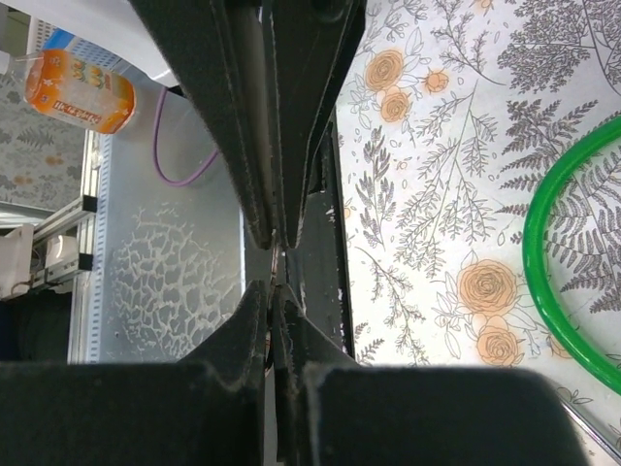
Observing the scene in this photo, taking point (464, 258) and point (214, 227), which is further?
point (214, 227)

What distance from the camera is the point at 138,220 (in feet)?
2.062

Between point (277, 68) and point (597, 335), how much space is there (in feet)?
0.890

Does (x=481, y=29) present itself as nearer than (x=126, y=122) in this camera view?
Yes

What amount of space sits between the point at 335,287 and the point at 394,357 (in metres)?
0.081

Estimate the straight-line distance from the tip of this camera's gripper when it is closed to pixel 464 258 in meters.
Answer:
0.216

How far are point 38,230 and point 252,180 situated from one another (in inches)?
36.55

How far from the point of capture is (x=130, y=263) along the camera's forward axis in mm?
622

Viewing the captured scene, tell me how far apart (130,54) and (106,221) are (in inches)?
17.65

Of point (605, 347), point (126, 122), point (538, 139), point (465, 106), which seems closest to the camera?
point (605, 347)

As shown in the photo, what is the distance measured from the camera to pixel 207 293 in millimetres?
497

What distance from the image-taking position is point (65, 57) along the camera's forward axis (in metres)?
0.601

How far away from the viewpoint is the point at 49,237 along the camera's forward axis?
82.6 centimetres

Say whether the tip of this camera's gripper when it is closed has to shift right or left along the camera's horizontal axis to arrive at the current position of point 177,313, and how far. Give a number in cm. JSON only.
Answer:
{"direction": "left", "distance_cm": 15.9}

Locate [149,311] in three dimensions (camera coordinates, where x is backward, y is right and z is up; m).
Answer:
(-0.568, -0.225, -0.109)

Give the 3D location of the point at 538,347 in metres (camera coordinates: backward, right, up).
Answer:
(-0.285, 0.148, -0.075)

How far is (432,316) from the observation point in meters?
0.331

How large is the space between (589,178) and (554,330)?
10.1 cm

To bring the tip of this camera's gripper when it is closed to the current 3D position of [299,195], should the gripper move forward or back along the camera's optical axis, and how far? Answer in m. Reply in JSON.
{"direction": "back", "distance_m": 0.031}

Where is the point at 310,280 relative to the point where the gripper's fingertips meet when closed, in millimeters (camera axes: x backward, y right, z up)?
(-259, 12, -26)

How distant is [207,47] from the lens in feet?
0.290

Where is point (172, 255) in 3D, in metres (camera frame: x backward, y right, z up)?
(-0.555, -0.188, -0.031)

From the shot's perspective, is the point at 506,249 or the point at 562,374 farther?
the point at 506,249

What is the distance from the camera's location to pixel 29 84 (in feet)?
1.987

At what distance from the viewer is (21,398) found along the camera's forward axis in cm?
3.1

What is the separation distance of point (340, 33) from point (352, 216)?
30.8 centimetres

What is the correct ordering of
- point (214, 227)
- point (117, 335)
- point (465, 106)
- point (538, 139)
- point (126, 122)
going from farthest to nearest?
point (126, 122)
point (117, 335)
point (214, 227)
point (465, 106)
point (538, 139)
